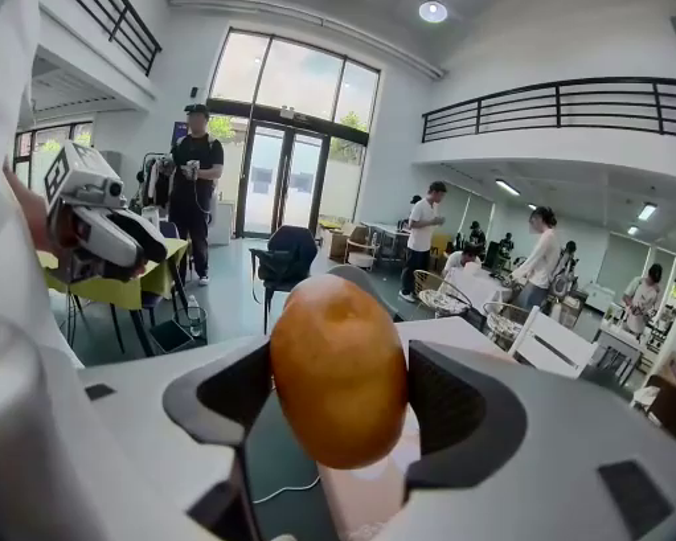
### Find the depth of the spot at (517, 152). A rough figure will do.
Relative to the camera, the spot at (517, 152) sits at a depth of 205 cm.

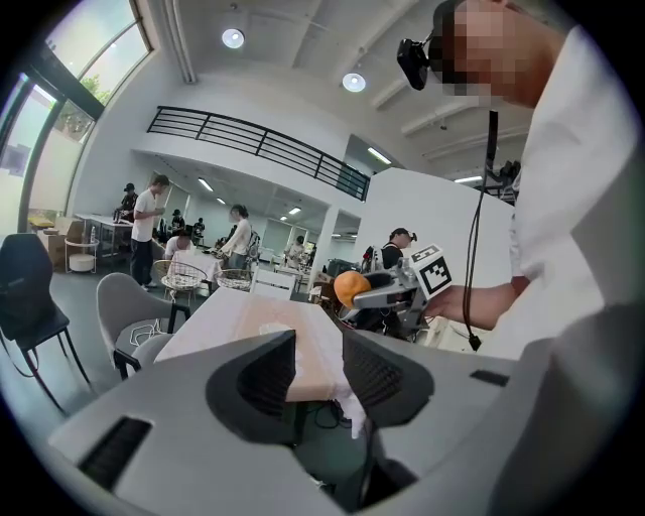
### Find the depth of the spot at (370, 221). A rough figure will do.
Relative to the camera, the spot at (370, 221) sits at a depth of 372 cm.

